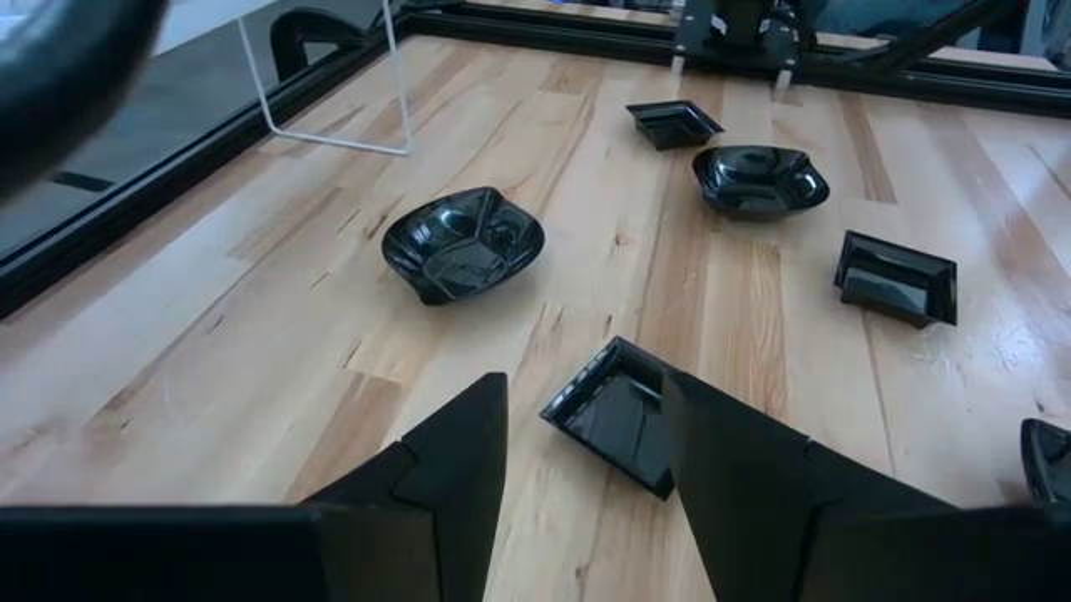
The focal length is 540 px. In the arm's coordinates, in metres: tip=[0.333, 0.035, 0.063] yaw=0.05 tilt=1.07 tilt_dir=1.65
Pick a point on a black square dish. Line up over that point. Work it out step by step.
Black square dish: pixel (675, 124)
Going straight down, the gripper lands at: (583, 573)
Gap right in the picture ≈ 0.094 m
Gap up in the picture ≈ 0.354 m
Picture right, in the arm's axes = (cos(yaw), sin(yaw)) = (cos(0.05), sin(0.05)) = (0.999, 0.050)
Picture up, in the arm's axes = (-sin(yaw), cos(yaw)) = (-0.050, 0.999)
Move = gap right · picture right + gap up · picture up = 0.094 · (0.999, 0.050) + 0.354 · (-0.050, 0.999) = (0.076, 0.358) m
Target = tip + move = (0.333, 0.035) + (0.076, 0.358) = (0.409, 0.393) m
Distance to move = √(0.076² + 0.358²) = 0.366 m
Lined up to begin with (within 0.02 m)? 0.366 ≥ 0.02, so no
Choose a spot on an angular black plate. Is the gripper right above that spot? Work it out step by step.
Angular black plate: pixel (894, 281)
Going straight down, the gripper lands at: (583, 573)
Gap right in the picture ≈ 0.191 m
Gap up in the picture ≈ 0.164 m
Picture right, in the arm's axes = (cos(yaw), sin(yaw)) = (cos(0.05), sin(0.05)) = (0.999, 0.050)
Picture up, in the arm's axes = (-sin(yaw), cos(yaw)) = (-0.050, 0.999)
Move = gap right · picture right + gap up · picture up = 0.191 · (0.999, 0.050) + 0.164 · (-0.050, 0.999) = (0.183, 0.173) m
Target = tip + move = (0.333, 0.035) + (0.183, 0.173) = (0.516, 0.208) m
Distance to move = √(0.183² + 0.173²) = 0.252 m
Lined up (within 0.02 m)? 0.252 ≥ 0.02, so no
